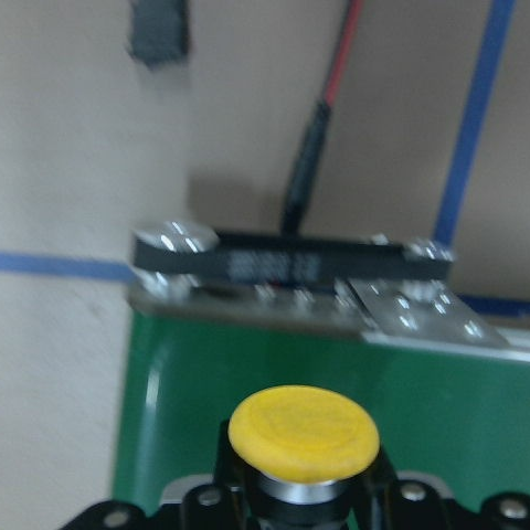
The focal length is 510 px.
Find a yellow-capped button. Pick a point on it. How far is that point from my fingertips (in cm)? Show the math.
Where the fingertips would meet: at (294, 450), depth ≈ 16.0 cm
Yellow-capped button: at (304, 435), depth ≈ 12.9 cm
Ahead = object depth - fingertip depth = 12.9 - 16.0 = -3.1 cm
Right of the fingertips ≈ 0.0 cm
Down from the fingertips ≈ -1.5 cm
Total distance = √(ahead² + right² + down²) = √((-3.1)² + 0.0² + (-1.5)²) = 3.4 cm
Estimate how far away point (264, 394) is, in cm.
14.5
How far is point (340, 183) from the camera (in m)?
0.229
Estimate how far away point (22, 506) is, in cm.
27.6
